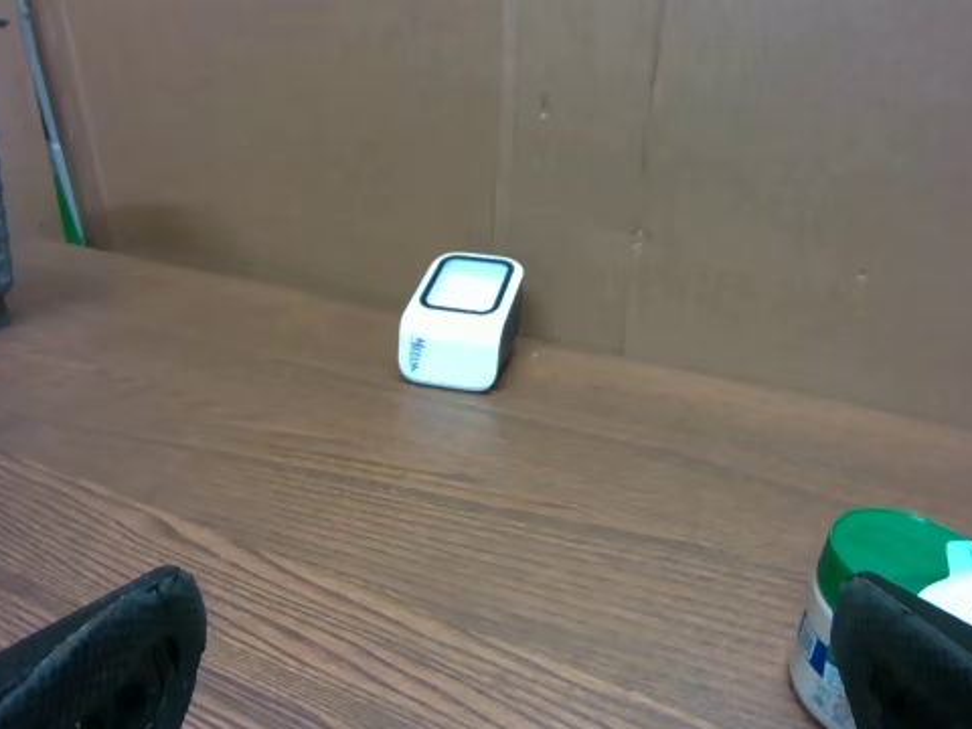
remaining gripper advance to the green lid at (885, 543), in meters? approximately 0.148 meters
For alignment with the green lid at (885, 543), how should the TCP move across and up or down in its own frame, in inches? 6.0 inches right; 4.5 inches down
